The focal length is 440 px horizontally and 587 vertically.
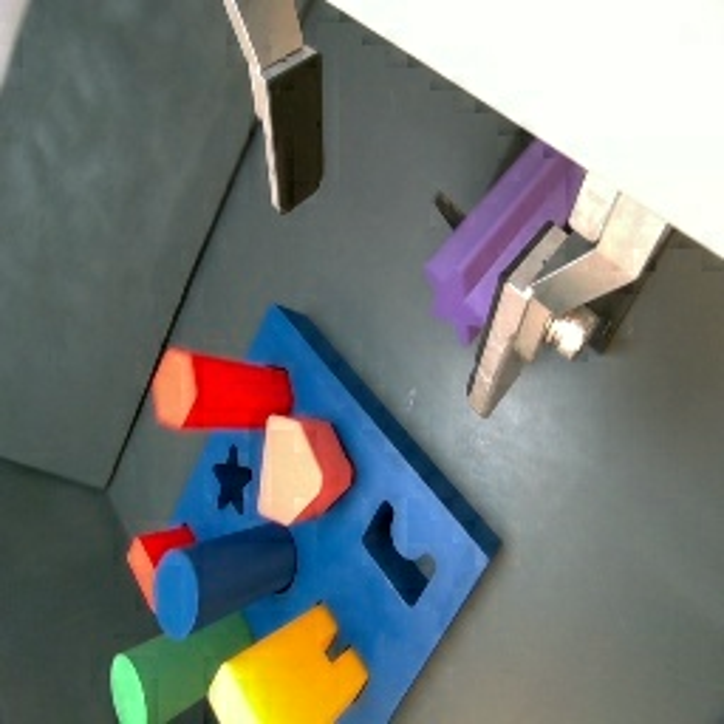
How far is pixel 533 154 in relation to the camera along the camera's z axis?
277 millimetres

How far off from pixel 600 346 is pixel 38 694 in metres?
0.499

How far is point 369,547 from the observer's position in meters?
0.327

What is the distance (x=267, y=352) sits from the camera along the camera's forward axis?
1.247 ft

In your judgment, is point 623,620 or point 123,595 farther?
point 123,595

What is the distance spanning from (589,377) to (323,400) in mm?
193

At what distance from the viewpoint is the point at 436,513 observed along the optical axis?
11.82 inches

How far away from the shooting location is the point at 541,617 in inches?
12.19

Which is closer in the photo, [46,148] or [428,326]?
[428,326]

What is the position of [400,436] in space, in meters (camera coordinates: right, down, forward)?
(0.036, 0.042, 0.343)

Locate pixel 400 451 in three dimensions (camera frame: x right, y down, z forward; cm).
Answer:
(3.3, 4.6, 31.9)

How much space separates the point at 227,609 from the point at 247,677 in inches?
1.82

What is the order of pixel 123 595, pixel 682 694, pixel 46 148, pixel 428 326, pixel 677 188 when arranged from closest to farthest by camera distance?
pixel 677 188, pixel 682 694, pixel 428 326, pixel 46 148, pixel 123 595

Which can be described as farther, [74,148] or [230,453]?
[74,148]

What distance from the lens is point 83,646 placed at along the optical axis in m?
0.423

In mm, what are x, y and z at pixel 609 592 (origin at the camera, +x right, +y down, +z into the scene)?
(170, 113, 291)

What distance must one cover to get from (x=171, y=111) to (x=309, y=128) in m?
0.353

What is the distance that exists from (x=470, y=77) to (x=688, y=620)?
1.016 ft

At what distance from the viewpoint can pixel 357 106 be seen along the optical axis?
16.31 inches

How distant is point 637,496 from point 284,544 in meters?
0.249

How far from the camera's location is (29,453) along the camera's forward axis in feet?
1.663

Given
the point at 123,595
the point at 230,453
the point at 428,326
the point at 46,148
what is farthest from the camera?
the point at 123,595

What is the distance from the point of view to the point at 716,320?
27.5 centimetres
